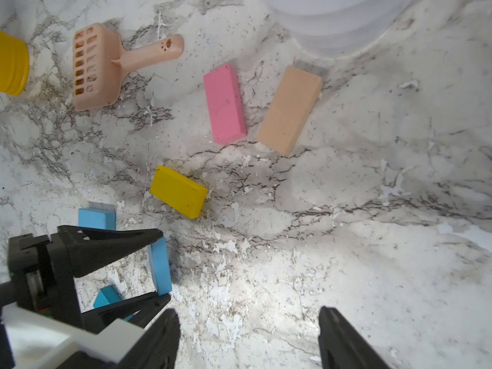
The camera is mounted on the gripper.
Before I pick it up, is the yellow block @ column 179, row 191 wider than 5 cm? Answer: No
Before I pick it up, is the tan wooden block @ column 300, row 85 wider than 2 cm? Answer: Yes
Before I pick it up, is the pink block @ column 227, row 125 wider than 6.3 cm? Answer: No
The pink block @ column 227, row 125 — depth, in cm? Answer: Somewhere near 20.0 cm.
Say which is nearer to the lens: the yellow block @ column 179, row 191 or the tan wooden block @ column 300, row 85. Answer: Going with the tan wooden block.
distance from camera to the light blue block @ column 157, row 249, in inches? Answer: Approximately 8.1 in.
